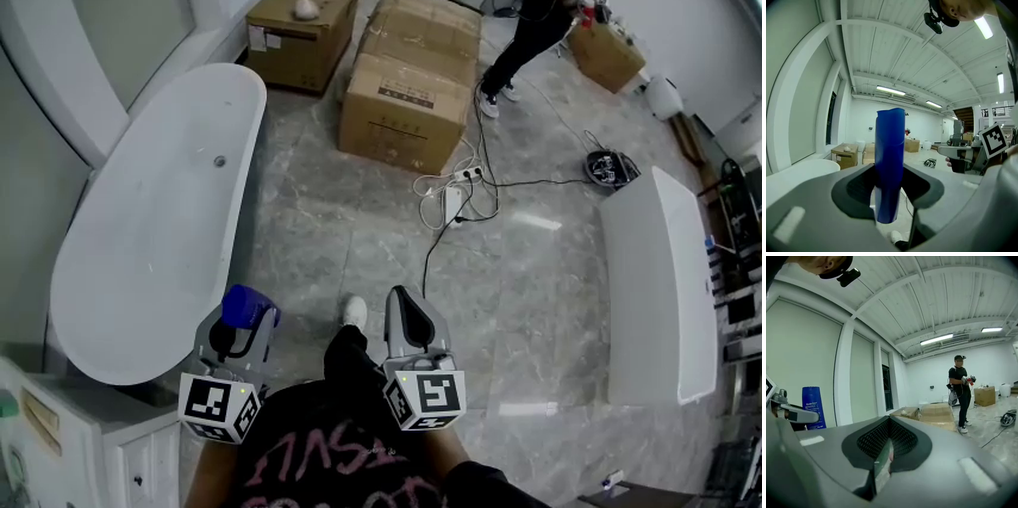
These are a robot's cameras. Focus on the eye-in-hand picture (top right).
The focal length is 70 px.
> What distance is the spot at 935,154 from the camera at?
324 cm, roughly.
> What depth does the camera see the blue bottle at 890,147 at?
The camera is 8 cm from the blue bottle at 890,147.
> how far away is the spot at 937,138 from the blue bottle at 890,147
That's roughly 607 cm.
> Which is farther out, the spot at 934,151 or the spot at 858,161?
The spot at 934,151 is further away.
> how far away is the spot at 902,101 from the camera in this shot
It's about 363 cm away.
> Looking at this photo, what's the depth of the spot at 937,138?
Estimated at 503 cm.
